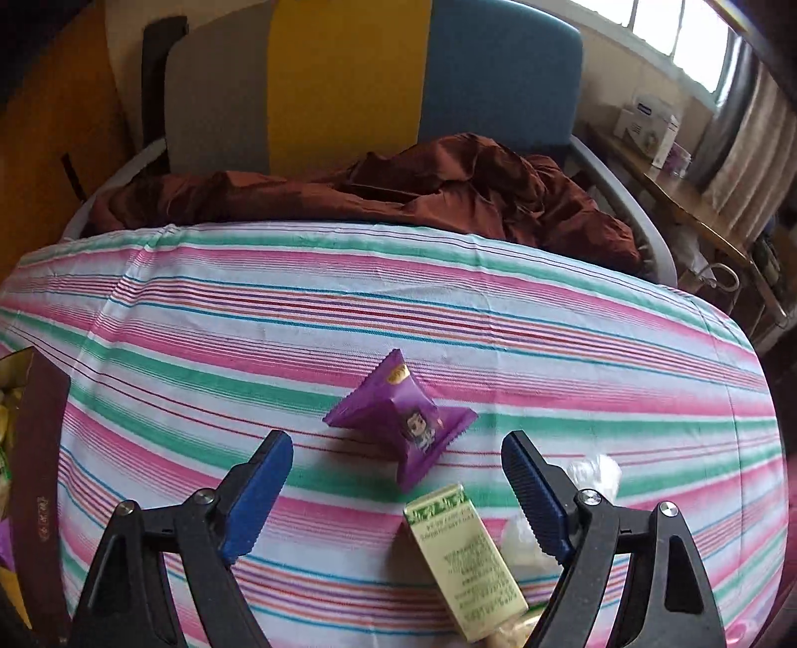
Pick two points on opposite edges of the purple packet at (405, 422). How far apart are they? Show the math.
Physical size ≈ 5.2 cm
Endpoints: (361, 384), (441, 453)
Apparent size = √((441 - 361)² + (453 - 384)²) = 106 px
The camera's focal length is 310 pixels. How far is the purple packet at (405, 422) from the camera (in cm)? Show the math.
Depth = focal length · physical size / apparent size = 310 · 5.2 / 106 = 15.2 cm
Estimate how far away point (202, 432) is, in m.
0.155
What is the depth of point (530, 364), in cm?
19.6
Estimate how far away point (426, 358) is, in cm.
19.3
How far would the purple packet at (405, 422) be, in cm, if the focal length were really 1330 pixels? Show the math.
Depth = focal length · physical size / apparent size = 1330 · 5.2 / 106 = 65.2 cm
